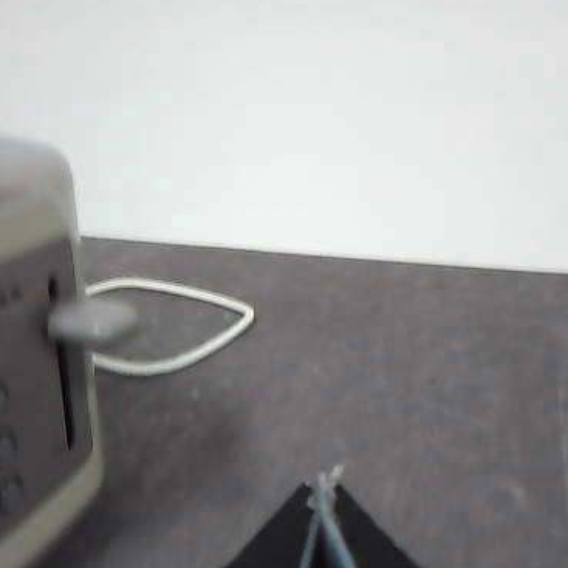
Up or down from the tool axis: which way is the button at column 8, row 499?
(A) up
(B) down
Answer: B
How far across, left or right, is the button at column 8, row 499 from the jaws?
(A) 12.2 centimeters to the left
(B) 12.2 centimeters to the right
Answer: A
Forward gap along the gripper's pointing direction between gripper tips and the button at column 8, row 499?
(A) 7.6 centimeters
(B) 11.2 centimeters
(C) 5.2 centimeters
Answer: B
